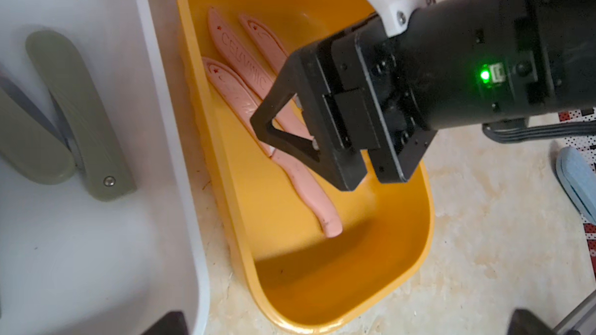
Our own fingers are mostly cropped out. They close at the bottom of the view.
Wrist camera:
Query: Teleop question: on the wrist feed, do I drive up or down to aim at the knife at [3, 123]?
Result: up
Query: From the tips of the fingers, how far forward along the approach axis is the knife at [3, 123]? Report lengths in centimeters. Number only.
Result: 9.9
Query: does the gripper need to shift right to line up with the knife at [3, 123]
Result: No.
